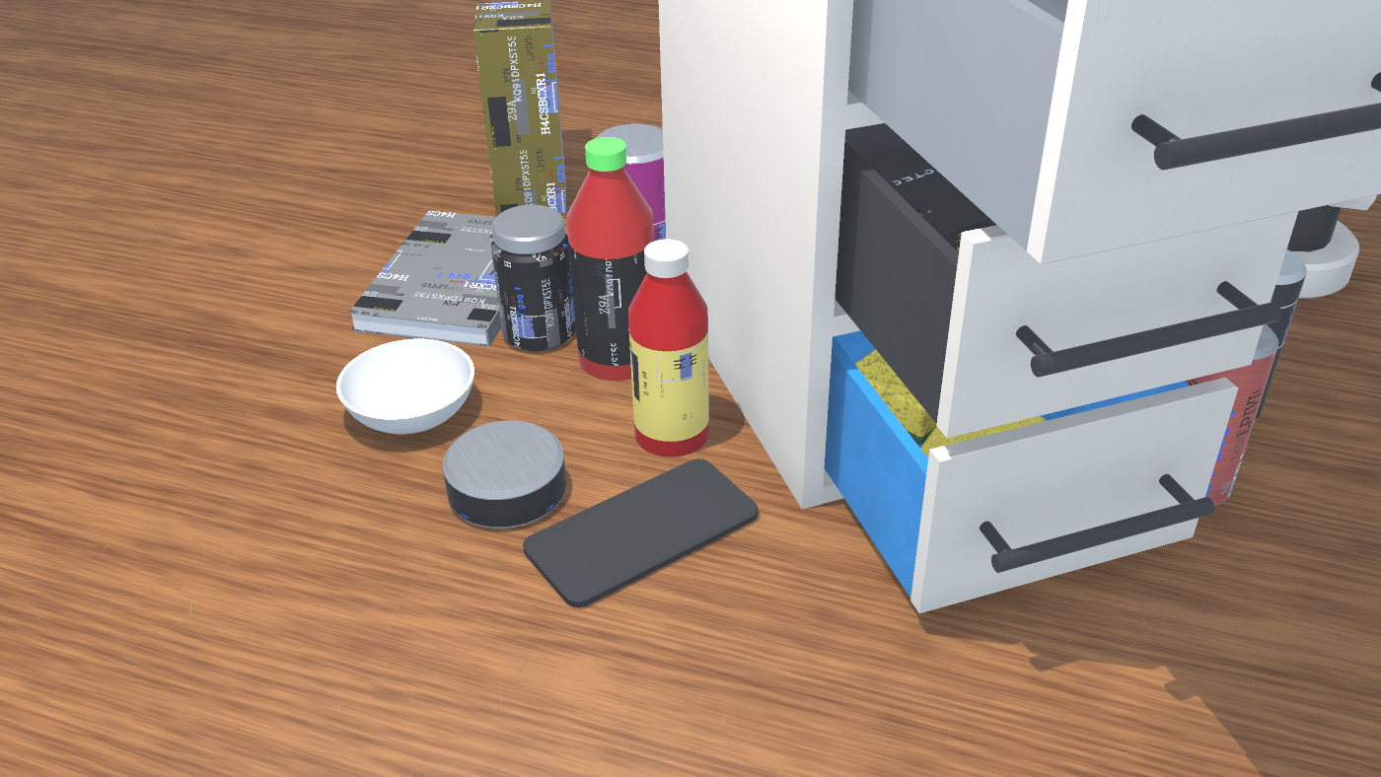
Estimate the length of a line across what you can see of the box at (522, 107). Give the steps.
True size ≈ 6.9 cm
Opposite edges: (484, 111), (558, 105)
Size in pixels = sqrt((558 - 484)^2 + (111 - 105)^2) = 74 px
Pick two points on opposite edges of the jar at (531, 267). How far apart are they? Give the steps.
True size ≈ 11.9 cm
Opposite edges: (526, 205), (538, 350)
Size in pixels = sqrt((538 - 526)^2 + (350 - 205)^2) = 145 px
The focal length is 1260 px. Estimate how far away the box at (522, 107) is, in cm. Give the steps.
Distance from the camera = focal length * true size / size in pixels = 1260 * 6.9 / 74 = 117.5 cm
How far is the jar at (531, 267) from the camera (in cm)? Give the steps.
Distance from the camera = focal length * true size / size in pixels = 1260 * 11.9 / 145 = 103.4 cm
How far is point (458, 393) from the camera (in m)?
0.98
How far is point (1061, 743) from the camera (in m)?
0.72
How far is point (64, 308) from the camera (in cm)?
111.0
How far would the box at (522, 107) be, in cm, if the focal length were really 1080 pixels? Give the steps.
Distance from the camera = focal length * true size / size in pixels = 1080 * 6.9 / 74 = 100.7 cm
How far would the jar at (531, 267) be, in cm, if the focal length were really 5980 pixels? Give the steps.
Distance from the camera = focal length * true size / size in pixels = 5980 * 11.9 / 145 = 490.8 cm
